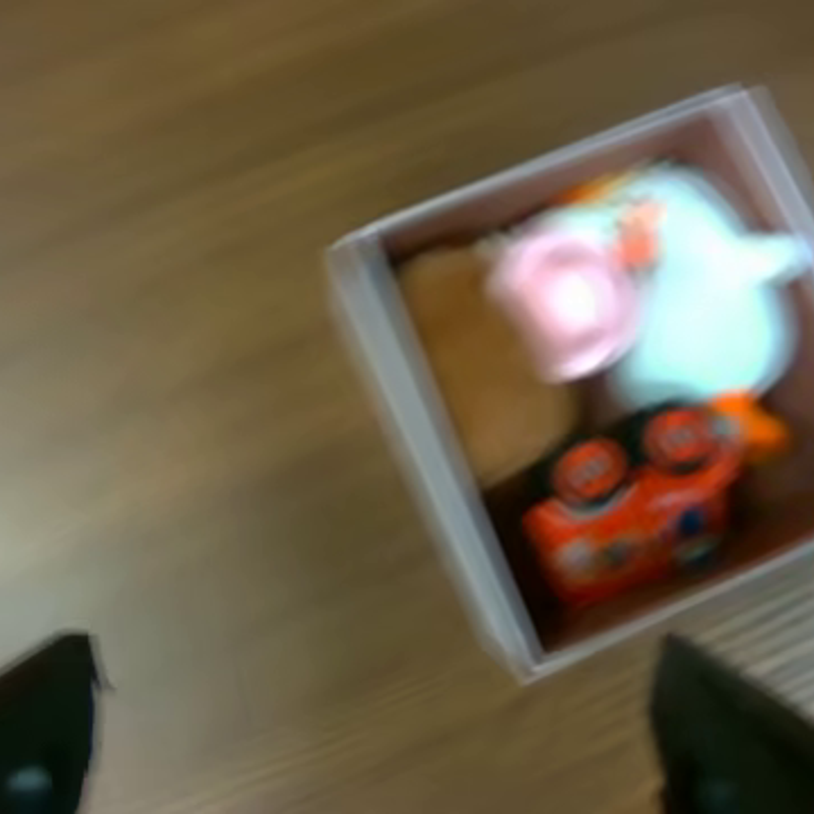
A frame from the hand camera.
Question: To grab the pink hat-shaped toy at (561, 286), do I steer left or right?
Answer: right

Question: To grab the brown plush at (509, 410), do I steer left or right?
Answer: right

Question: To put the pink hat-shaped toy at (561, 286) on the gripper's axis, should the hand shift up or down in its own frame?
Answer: down

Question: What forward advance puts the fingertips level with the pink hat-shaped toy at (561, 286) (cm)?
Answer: 24.6 cm

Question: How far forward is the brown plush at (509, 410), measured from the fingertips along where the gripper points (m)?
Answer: 0.206 m

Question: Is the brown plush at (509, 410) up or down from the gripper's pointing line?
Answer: down

